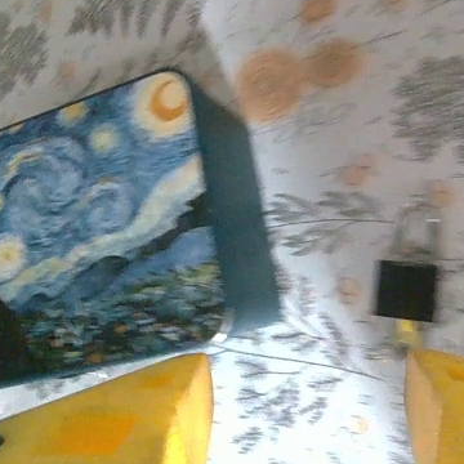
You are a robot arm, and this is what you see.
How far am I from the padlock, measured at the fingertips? 6.5 inches.
